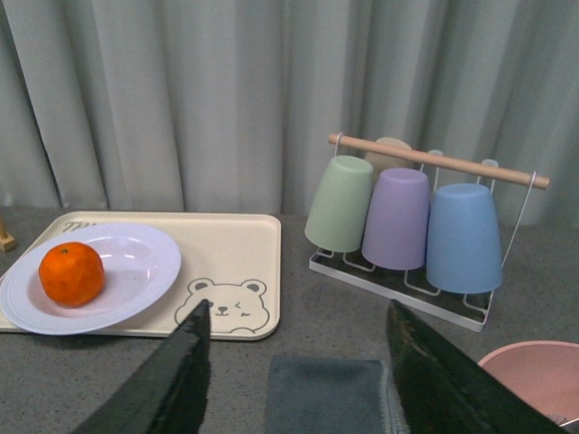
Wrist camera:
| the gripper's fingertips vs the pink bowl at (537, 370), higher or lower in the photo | higher |
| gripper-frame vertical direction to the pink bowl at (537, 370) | down |
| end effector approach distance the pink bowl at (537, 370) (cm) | 14.9 |
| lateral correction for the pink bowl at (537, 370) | right |
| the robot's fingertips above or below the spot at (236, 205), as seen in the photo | below |
